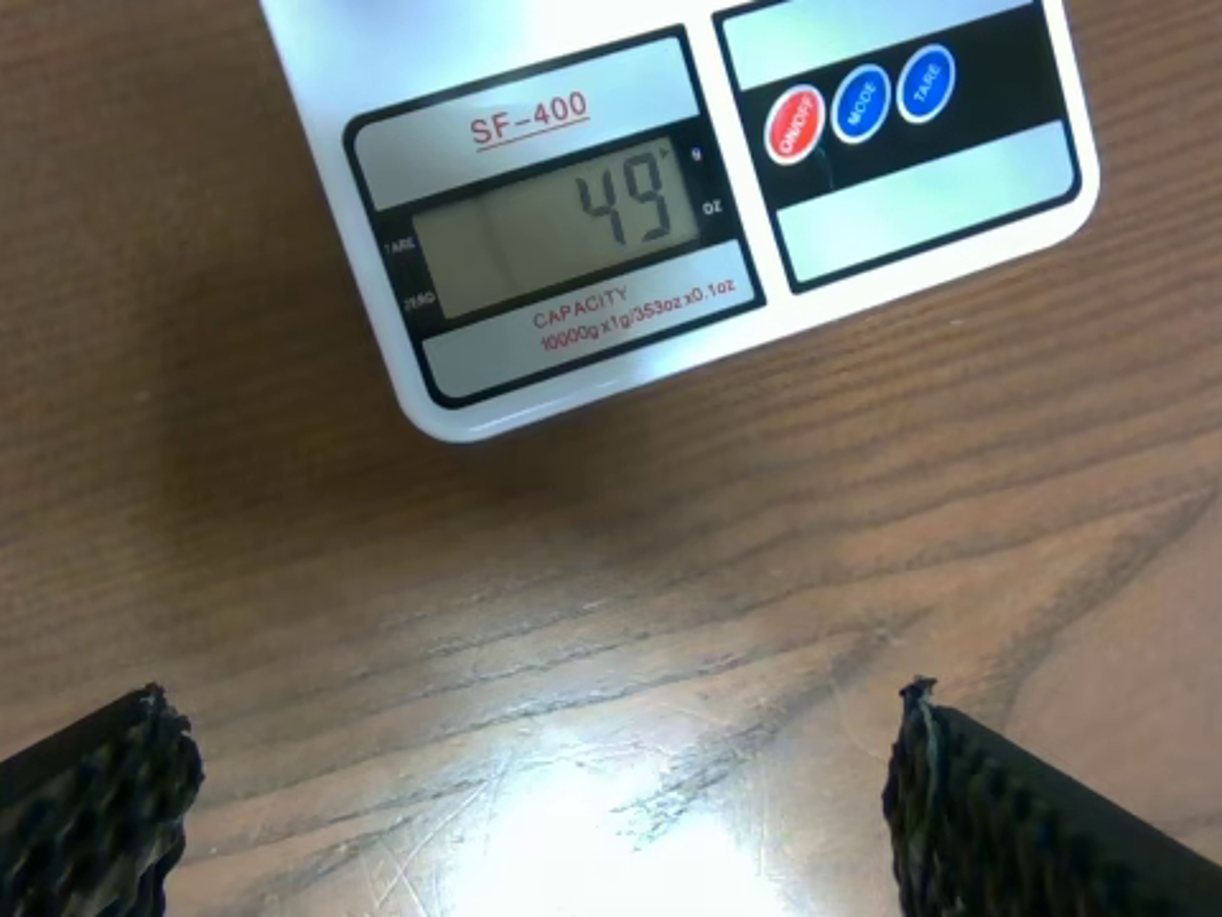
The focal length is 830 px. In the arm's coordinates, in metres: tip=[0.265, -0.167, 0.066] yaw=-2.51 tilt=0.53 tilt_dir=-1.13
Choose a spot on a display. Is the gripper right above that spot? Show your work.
Display: at (602, 212)
Spot straight below the gripper: (502, 651)
Error right in the image ≈ 0.016 m
Error up in the image ≈ 0.083 m
Image right, in the arm's axes = (cos(yaw), sin(yaw)) = (cos(-2.51), sin(-2.51)) = (-0.807, -0.590)
Image up, in the arm's axes = (-sin(yaw), cos(yaw)) = (0.590, -0.807)
Move = error right * image right + error up * image up = 0.016 * (-0.807, -0.590) + 0.083 * (0.590, -0.807) = (0.036, -0.076) m
New position = tip + move = (0.265, -0.167) + (0.036, -0.076) = (0.301, -0.243) m
Length of the move = sqrt(0.036^2 + (-0.076)^2) = 0.084 m
Lined up (within 0.02 m)? 0.084 >= 0.02, so no
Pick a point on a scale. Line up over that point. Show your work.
Scale: at (647, 179)
Spot straight below the gripper: (502, 651)
Error right in the image ≈ 0.025 m
Error up in the image ≈ 0.090 m
Image right, in the arm's axes = (cos(yaw), sin(yaw)) = (cos(-2.51), sin(-2.51)) = (-0.807, -0.590)
Image up, in the arm's axes = (-sin(yaw), cos(yaw)) = (0.590, -0.807)
Move = error right * image right + error up * image up = 0.025 * (-0.807, -0.590) + 0.090 * (0.590, -0.807) = (0.033, -0.087) m
New position = tip + move = (0.265, -0.167) + (0.033, -0.087) = (0.298, -0.254) m
Length of the move = sqrt(0.033^2 + (-0.087)^2) = 0.093 m
Lined up before the move (within 0.02 m)? 0.093 >= 0.02, so no
